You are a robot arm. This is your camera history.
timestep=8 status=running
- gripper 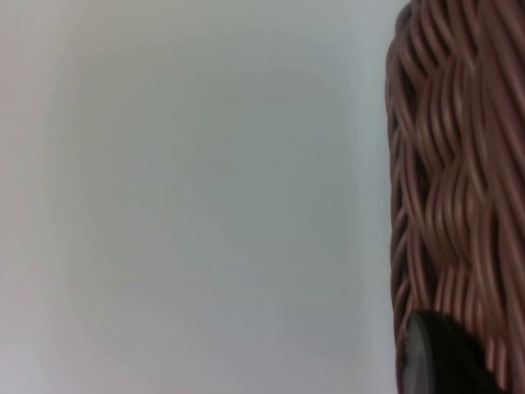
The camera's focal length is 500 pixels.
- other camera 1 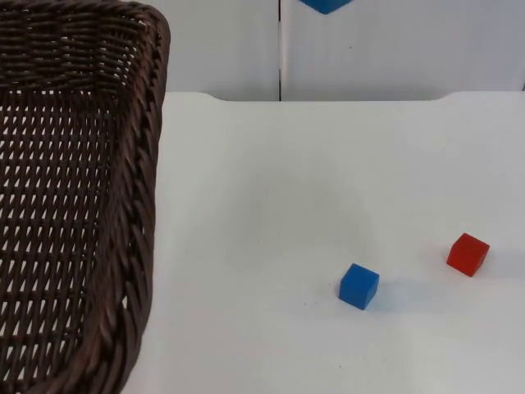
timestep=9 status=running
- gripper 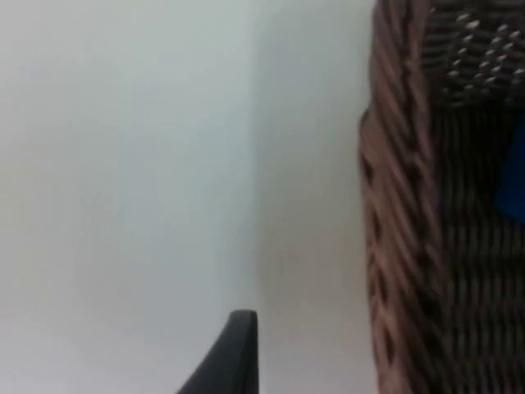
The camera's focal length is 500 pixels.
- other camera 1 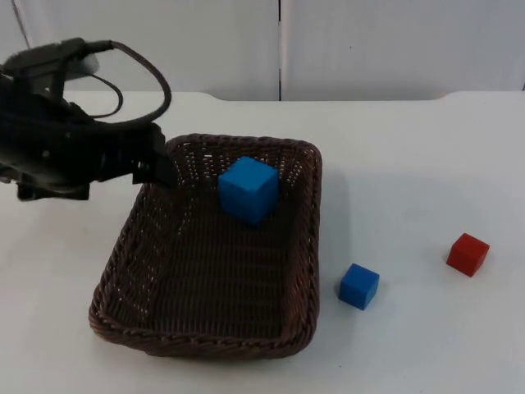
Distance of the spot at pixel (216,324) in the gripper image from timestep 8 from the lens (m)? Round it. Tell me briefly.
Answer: It's 0.36 m away.
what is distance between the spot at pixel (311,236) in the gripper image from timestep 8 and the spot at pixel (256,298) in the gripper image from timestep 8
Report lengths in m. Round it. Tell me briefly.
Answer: Best guess: 0.07 m.
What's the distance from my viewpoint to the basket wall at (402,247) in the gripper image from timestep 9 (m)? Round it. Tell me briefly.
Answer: Around 0.15 m.
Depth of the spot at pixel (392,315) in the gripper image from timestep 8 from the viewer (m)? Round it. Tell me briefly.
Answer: That's 0.40 m.
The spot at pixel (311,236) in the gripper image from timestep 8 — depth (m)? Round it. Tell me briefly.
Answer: It's 0.40 m away.
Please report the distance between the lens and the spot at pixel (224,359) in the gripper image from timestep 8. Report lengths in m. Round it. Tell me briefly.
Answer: That's 0.36 m.
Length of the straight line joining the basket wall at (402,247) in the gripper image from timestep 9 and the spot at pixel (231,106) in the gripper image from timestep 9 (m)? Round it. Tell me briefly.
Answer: I'd say 0.11 m.
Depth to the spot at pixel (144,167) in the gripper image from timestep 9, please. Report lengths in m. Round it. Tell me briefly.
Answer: Looks like 0.21 m.
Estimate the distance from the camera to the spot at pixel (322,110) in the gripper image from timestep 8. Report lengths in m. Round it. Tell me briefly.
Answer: Somewhere near 0.43 m.
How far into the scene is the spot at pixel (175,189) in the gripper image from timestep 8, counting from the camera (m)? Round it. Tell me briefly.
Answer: Maybe 0.38 m.
